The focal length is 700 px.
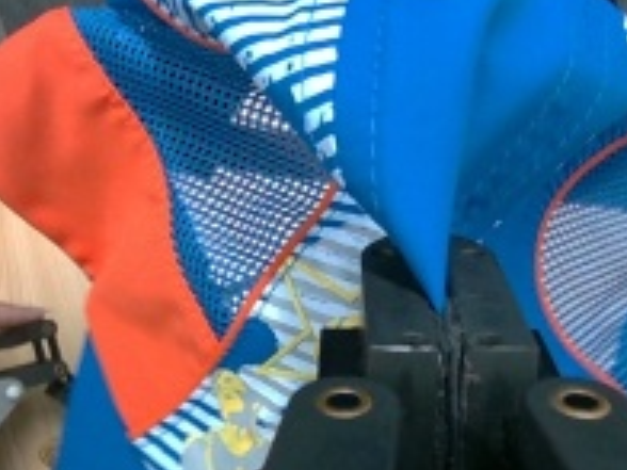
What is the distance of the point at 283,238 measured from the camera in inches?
5.67

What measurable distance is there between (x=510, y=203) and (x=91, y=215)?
97 millimetres

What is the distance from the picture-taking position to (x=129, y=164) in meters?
0.16

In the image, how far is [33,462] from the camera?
1.255 ft

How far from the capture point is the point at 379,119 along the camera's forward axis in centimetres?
10.4

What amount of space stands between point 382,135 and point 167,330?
7.7 centimetres

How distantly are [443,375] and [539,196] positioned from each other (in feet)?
0.22

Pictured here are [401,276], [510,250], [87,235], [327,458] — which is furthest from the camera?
[87,235]

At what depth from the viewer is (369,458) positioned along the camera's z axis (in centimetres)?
6.3

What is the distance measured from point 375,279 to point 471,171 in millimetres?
42

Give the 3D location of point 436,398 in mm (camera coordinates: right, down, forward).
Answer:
(15, 20, 82)

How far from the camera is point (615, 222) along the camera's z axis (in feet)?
0.47

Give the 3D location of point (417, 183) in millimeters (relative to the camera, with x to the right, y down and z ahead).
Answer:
(15, -7, 100)

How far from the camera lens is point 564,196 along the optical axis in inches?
5.49

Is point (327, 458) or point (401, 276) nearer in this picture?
point (327, 458)

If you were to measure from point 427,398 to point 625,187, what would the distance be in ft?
0.28

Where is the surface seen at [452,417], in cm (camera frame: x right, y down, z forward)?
(1.7, 2.2, 8.3)

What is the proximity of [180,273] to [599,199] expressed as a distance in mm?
92

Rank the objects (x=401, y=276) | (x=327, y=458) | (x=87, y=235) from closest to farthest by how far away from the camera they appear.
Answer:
(x=327, y=458) < (x=401, y=276) < (x=87, y=235)

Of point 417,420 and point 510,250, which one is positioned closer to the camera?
point 417,420

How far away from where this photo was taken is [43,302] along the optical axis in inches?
17.07

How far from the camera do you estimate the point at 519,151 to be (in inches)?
5.10
